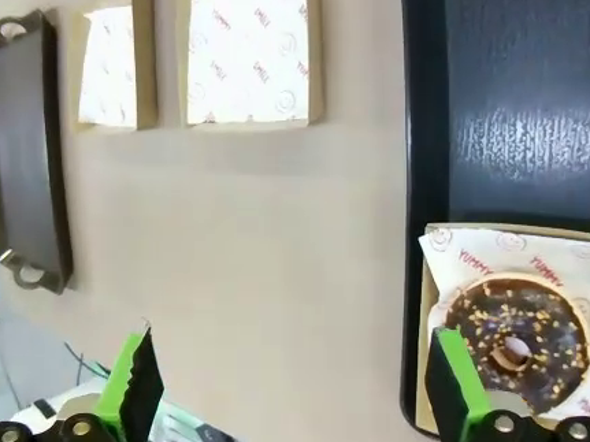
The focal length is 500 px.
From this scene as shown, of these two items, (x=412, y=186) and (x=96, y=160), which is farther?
(x=96, y=160)

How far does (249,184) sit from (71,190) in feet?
1.025

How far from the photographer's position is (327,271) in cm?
38.2

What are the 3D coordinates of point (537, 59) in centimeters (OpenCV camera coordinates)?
(14.1, -9.3, 25.5)

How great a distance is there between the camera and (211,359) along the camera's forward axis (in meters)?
0.489

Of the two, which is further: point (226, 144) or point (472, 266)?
point (226, 144)

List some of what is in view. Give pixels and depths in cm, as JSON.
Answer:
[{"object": "chocolate donut", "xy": [514, 345], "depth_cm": 26.5}]

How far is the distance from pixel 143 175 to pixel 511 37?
1.238 feet

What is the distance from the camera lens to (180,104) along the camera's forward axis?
16.54 inches

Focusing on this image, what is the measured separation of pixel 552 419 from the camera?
0.266 m

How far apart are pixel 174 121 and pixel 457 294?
0.306m

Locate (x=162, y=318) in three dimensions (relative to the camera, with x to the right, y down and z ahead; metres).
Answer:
(-0.145, 0.108, 0.526)

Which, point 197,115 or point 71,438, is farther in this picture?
point 197,115

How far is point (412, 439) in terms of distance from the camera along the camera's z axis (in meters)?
0.364

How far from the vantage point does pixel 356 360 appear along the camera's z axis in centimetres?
38.2

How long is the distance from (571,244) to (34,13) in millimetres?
664

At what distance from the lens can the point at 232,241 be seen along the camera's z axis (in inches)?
17.22

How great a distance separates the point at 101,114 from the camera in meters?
0.523
